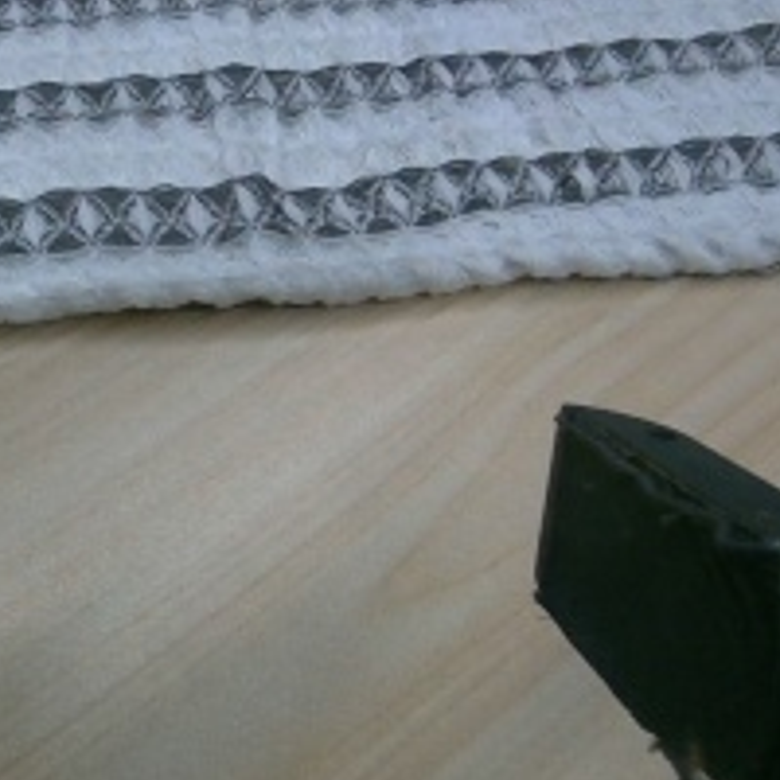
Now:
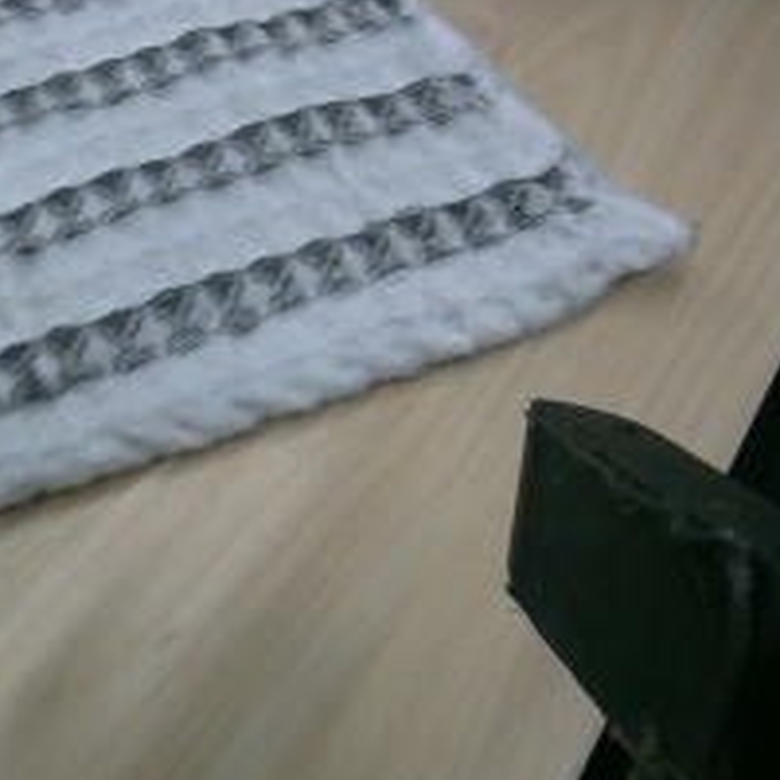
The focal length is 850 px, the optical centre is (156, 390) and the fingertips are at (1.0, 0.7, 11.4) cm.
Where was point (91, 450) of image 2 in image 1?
[632, 247]
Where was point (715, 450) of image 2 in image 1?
out of view
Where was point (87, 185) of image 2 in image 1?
[604, 47]
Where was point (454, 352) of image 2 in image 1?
out of view
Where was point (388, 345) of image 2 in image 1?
out of view
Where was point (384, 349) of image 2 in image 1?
out of view
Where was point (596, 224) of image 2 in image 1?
out of view
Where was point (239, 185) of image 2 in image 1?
[752, 72]
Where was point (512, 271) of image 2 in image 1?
out of view
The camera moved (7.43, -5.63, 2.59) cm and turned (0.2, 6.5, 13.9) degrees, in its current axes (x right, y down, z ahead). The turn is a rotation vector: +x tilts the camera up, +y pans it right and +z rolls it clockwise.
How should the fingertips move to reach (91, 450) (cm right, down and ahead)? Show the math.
Same point in image 1: (632, 247)
Lens distortion: small
Without the rotation = (632, 247) rotated by (-0.2, -6.5, -13.9) degrees = (469, 164)
Shift in x = 469 - 91 = 378 px
Pixels from centre = 469 - 156 = 313 px
Depth = (focal length · move right - pixels from centre · move ahead) / shift = (850 · 7.43 - 313 · 2.59) / 378 = (6315.5 - 810.67) / 378 = 5504.83 / 378 = 14.6 cm
Right of the camera = (x - centre x) · depth / focal length = (91 - 156) · 14.6 / 850 = -1.1 cm
Down from the camera = (y - centre y) · depth / focal length = (450 - 390) · 14.6 / 850 = 1.0 cm
From the fingertips = (right, down, depth) - fingertips = (-1.1, 1.0, 14.6) - (1.0, 0.7, 11.4) = (-2.1, 0.3, 3.2) cm
Between the fingers? no
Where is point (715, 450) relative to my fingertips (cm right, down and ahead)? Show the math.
Same point in image 1: out of view, so can't triangulate
Depth by eye ≈ 14.3 cm
Right of the camera = (x - centre x) · depth / focal length = (715 - 156) · 14.3 / 850 = 9.4 cm
Down from the camera = (y - centre y) · depth / focal length = (450 - 390) · 14.3 / 850 = 1.0 cm
From the fingertips = (right, down, depth) - fingertips = (9.4, 1.0, 14.3) - (1.0, 0.7, 11.4) = (8.4, 0.3, 2.9) cm
Between the fingers? no
